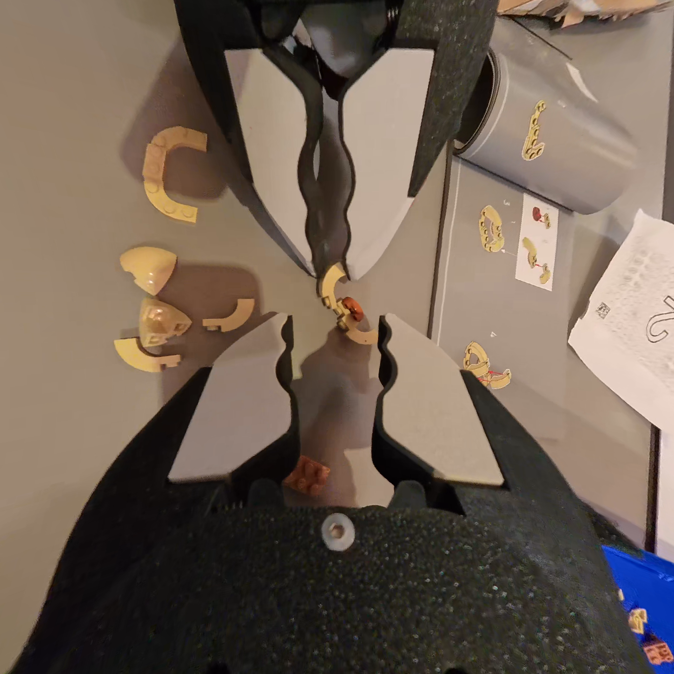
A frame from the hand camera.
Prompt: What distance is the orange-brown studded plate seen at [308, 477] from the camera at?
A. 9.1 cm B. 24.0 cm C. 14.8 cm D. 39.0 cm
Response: C

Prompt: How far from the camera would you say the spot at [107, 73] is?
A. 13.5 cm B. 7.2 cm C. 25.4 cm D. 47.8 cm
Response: A

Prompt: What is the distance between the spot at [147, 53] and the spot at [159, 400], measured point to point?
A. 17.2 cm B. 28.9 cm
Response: A

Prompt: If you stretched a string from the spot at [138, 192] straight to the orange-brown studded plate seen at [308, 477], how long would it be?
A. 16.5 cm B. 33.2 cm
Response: A

